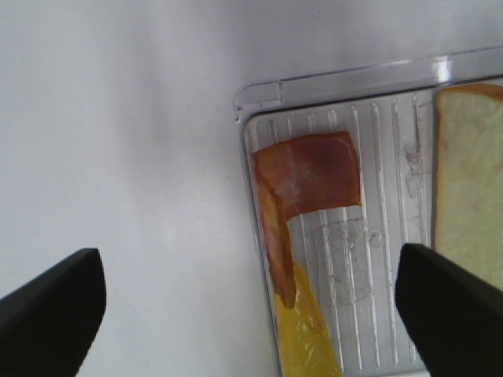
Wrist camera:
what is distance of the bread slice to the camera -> about 19.1 cm
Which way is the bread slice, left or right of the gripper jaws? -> right
